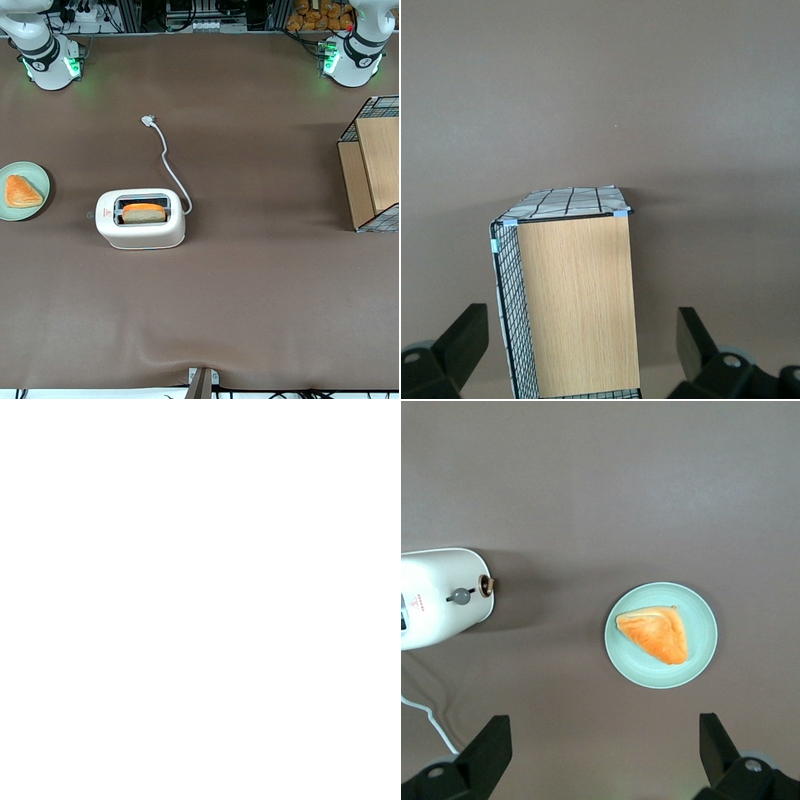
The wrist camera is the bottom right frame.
[request] Horizontal and vertical move so the jaws point at the small grey toaster button @ (461, 595)? Round it.
[reply] 0.22 m left / 0.02 m up
[request] How far must you still advance to be level with the small grey toaster button @ (461, 595)? Round it.
[reply] 0.29 m
